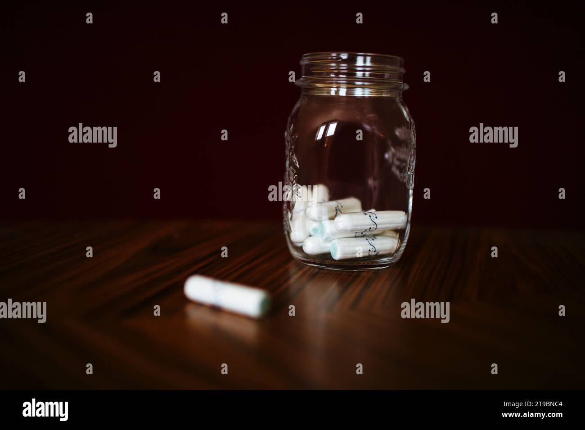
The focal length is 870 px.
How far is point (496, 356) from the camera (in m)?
0.414
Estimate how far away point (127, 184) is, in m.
0.716
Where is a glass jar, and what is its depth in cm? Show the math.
Pixel: (350, 163)
Edges: (346, 268), (353, 54)
Apparent size = √((353 - 346)² + (268 - 54)²) = 214 px
Physical size ≈ 13.3 cm
Depth = focal length · physical size / apparent size = 870 · 13.3 / 214 = 54.1 cm
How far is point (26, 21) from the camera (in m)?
0.685
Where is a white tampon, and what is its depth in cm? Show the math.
Pixel: (227, 295)
Edges: (185, 285), (269, 306)
Apparent size = √((269 - 185)² + (306 - 285)²) = 87 px
Physical size ≈ 4.5 cm
Depth = focal length · physical size / apparent size = 870 · 4.5 / 87 = 45.0 cm
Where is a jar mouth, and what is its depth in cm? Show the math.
Pixel: (353, 70)
Edges: (301, 69), (404, 72)
Apparent size = √((404 - 301)² + (72 - 69)²) = 103 px
Physical size ≈ 6.2 cm
Depth = focal length · physical size / apparent size = 870 · 6.2 / 103 = 52.4 cm
